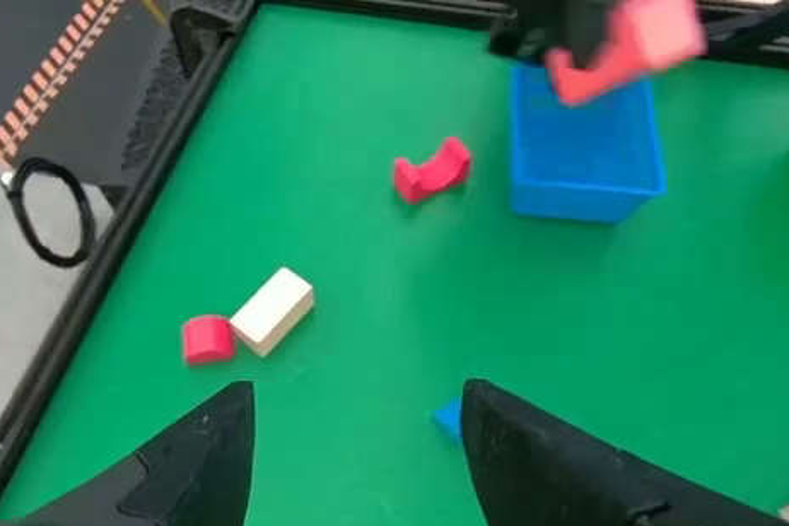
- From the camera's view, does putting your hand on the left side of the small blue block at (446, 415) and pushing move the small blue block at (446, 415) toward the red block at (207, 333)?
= no
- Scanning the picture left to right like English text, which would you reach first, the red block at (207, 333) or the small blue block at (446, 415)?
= the red block
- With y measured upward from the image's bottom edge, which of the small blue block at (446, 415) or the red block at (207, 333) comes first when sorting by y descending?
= the red block
